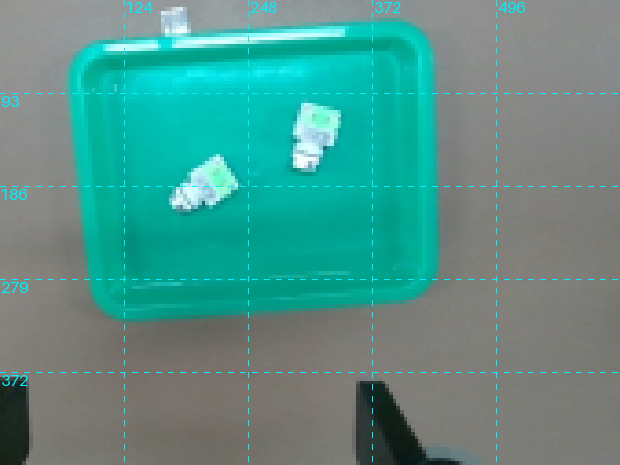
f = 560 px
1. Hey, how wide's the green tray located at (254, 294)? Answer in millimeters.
334 mm
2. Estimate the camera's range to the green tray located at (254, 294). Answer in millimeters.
541 mm
